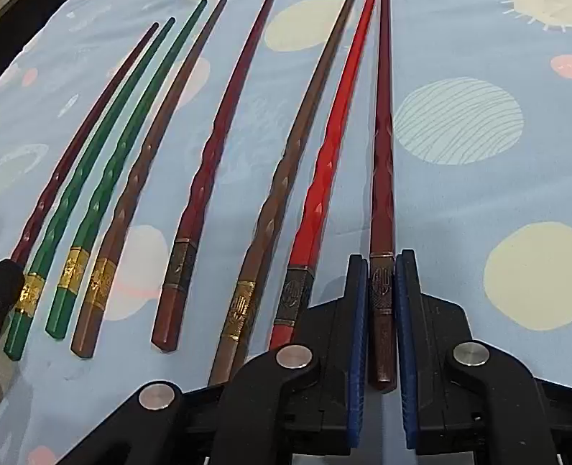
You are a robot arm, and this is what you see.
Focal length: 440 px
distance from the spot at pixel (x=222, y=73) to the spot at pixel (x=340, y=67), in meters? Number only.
0.066
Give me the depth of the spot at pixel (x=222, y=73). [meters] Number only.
0.222
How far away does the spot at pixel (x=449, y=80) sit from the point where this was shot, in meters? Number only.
0.165
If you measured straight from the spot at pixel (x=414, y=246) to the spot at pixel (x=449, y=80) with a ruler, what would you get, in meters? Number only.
0.079
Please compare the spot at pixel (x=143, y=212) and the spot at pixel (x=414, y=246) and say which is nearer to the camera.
spot at pixel (x=414, y=246)
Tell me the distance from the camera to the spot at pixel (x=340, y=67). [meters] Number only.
0.192
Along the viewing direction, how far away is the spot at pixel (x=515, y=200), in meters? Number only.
0.127
